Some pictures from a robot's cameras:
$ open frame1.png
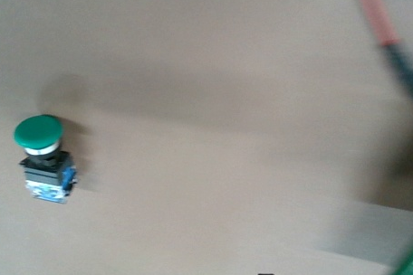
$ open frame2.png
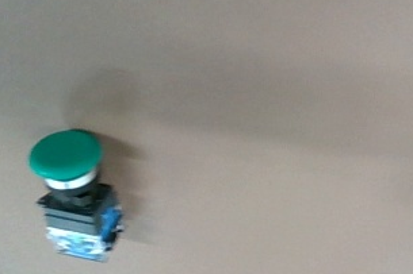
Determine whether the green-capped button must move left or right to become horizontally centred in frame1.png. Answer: right
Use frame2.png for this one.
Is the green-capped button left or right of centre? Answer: left
